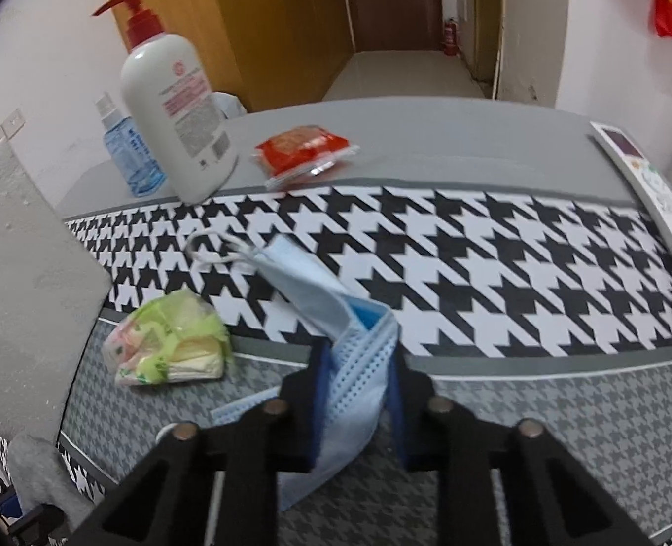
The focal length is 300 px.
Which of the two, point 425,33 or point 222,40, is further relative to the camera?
point 425,33

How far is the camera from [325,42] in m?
1.93

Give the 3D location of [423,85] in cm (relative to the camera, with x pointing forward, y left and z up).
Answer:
(197.4, -66.3, 147.6)

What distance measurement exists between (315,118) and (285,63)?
60.67 inches

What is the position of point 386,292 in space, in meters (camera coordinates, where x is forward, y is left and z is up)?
(0.153, -0.026, -0.010)

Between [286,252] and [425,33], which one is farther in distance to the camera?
[425,33]

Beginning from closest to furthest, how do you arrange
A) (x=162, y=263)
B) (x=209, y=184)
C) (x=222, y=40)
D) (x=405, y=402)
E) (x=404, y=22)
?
1. (x=405, y=402)
2. (x=162, y=263)
3. (x=209, y=184)
4. (x=222, y=40)
5. (x=404, y=22)

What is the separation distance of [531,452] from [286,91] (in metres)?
1.82

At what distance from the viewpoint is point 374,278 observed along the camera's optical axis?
6.26 inches

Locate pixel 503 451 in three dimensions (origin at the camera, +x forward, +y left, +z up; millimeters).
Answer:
(59, -42, -46)

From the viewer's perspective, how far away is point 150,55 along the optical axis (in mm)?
137

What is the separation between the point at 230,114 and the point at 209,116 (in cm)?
109.7

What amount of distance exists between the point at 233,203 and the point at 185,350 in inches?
5.23

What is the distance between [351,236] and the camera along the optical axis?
0.18 m

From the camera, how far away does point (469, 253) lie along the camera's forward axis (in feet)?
0.51

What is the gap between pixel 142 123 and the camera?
0.17 meters

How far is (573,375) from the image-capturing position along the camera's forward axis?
105mm

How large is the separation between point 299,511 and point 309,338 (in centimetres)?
8.4

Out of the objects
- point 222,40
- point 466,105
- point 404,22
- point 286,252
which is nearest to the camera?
point 286,252

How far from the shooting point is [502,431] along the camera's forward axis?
0.07 meters

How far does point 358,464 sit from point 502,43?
195.2 centimetres

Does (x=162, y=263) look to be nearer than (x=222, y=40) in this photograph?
Yes

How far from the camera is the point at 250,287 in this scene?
0.566 feet
